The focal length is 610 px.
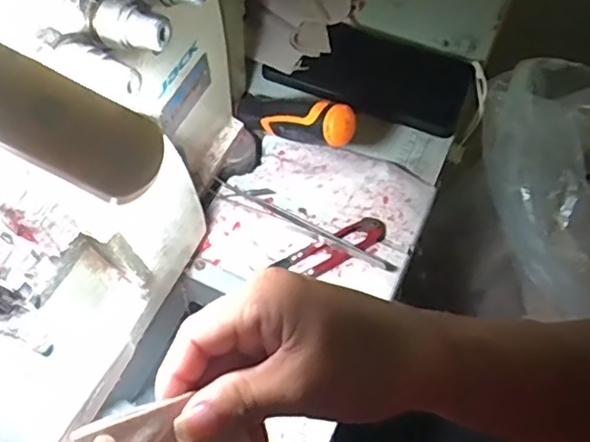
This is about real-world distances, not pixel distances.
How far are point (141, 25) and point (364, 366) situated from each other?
175mm

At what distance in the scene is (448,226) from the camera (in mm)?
610

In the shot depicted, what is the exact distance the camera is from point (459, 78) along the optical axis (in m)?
0.53

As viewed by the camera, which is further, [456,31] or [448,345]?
[456,31]

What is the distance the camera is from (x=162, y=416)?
228 millimetres

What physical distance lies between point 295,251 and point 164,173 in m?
0.12

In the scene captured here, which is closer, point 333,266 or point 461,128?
point 333,266

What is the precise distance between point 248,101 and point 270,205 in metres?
0.09

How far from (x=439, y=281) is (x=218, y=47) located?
1.073 feet

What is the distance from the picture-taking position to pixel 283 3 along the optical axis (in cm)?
52.0

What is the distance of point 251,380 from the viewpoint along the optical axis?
9.12 inches

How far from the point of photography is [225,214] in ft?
1.45

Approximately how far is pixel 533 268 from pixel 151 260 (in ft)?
0.83

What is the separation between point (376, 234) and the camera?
436 millimetres

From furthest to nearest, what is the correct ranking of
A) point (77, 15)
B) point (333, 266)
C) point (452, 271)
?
point (452, 271), point (333, 266), point (77, 15)

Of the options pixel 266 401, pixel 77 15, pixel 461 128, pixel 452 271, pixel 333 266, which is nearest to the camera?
pixel 266 401

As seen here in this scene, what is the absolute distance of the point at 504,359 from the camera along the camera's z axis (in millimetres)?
257

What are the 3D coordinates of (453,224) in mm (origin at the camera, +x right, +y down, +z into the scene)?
(157, 3, 609)

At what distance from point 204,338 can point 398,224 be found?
248mm

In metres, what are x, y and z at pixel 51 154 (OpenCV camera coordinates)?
(-0.078, -0.021, 0.196)

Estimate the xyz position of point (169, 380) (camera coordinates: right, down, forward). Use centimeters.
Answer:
(-4.8, 6.1, 23.3)

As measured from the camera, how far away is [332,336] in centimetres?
22.7

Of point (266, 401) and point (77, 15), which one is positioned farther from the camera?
point (77, 15)
